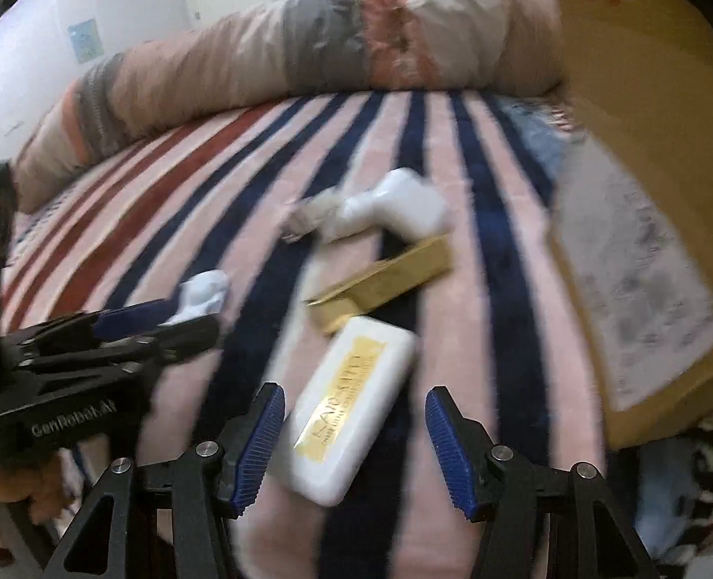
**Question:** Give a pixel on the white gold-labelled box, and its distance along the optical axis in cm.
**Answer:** x=352, y=412, 11.1 centimetres

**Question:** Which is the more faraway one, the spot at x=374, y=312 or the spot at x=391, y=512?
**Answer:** the spot at x=374, y=312

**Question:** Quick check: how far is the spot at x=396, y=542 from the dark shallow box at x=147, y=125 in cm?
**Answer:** not in view

